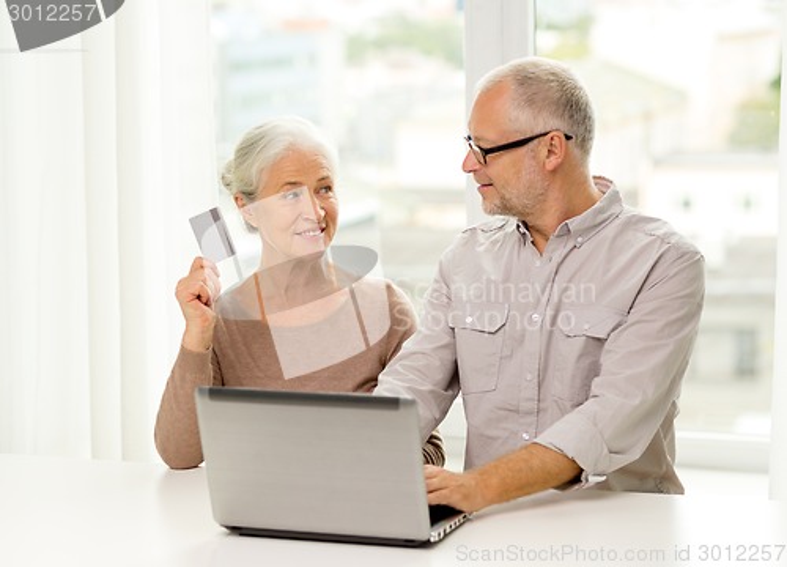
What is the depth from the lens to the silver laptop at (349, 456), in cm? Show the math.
Edges: (210, 504), (468, 516)
Real size parallel to the image plane ≈ 34.2 cm
Apparent size = √((468 − 210)² + (516 − 504)²) = 258 px
Focal length ≈ 1300 px
Depth = focal length × real size ÷ apparent size = 1300 × 34.2 ÷ 258 = 172.3 cm
